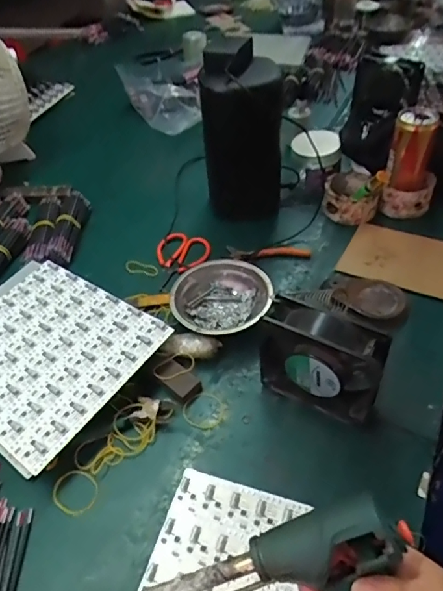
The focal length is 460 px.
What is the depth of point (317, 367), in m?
0.451
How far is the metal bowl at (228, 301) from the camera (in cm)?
60.1
